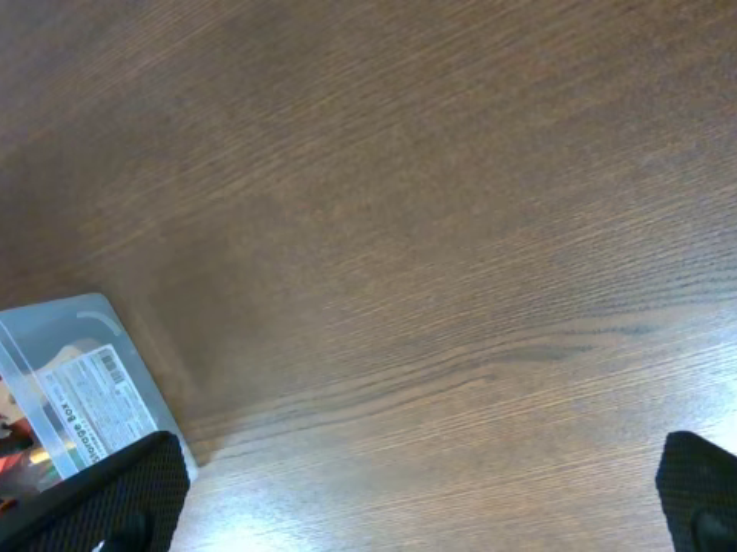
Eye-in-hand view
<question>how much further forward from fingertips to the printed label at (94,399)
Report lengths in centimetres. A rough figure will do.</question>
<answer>approximately 18 centimetres</answer>
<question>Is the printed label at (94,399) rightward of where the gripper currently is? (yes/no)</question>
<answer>no</answer>
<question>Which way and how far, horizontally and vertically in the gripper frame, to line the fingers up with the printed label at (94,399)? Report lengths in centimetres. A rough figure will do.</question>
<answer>21 centimetres left, 14 centimetres down</answer>
